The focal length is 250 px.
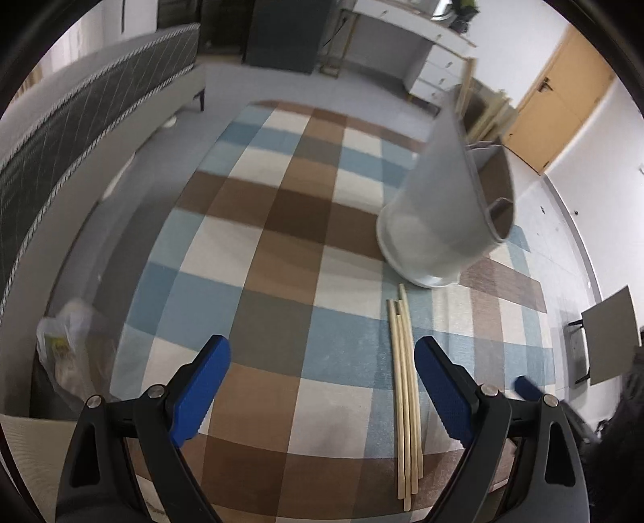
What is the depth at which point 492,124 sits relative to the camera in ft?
0.52

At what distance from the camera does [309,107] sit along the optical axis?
37.8cm

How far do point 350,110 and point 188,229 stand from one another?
4.217ft

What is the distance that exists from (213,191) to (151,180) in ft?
2.09

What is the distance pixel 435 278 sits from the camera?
0.23 meters

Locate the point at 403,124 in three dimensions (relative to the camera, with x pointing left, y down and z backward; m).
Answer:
(-0.485, -0.886, -1.214)

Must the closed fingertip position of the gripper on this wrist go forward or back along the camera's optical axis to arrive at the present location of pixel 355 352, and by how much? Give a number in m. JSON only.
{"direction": "forward", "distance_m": 0.076}

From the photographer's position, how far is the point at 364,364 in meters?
0.20

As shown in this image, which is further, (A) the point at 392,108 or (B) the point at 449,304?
(A) the point at 392,108

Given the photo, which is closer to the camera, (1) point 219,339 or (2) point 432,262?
(1) point 219,339

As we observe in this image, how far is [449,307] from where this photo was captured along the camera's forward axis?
0.25 metres

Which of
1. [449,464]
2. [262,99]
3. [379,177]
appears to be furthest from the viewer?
[262,99]

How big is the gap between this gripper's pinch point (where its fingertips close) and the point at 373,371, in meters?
0.10

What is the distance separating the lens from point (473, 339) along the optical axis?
0.793 feet

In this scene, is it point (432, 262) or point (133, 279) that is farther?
point (133, 279)

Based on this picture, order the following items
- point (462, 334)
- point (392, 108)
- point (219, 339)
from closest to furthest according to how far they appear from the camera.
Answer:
point (219, 339) → point (462, 334) → point (392, 108)

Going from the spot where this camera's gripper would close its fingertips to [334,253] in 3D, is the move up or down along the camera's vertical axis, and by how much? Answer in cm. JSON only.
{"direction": "up", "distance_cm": 5.6}

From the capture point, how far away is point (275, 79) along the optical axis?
3.794ft

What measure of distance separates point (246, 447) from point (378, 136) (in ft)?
1.54

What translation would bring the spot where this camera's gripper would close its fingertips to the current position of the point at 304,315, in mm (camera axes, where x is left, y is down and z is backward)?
(14, 0, -80)

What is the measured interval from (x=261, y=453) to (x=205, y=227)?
0.686 ft

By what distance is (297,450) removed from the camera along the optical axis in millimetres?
158

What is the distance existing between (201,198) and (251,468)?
0.26 meters

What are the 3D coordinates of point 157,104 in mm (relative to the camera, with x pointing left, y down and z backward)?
(528, -549, -524)

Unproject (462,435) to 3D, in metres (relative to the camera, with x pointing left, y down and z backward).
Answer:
(-0.048, 0.054, -0.061)

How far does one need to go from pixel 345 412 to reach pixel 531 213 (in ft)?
6.29

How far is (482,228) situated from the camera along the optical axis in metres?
0.15
